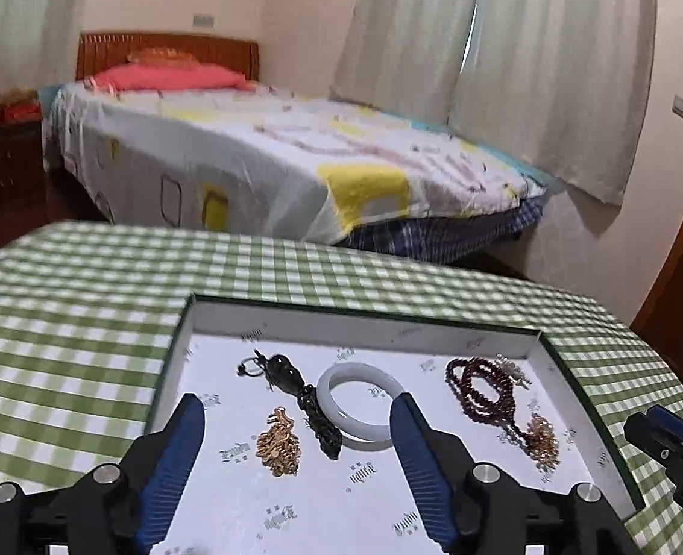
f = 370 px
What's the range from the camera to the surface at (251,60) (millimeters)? roughly 2431 mm
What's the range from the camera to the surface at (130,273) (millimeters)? roughly 349 mm
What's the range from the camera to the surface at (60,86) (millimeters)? roughly 1433 mm
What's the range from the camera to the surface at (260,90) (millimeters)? roughly 2109 mm
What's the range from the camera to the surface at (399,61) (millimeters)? roughly 1721 mm
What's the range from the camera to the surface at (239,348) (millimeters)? roughly 270 mm
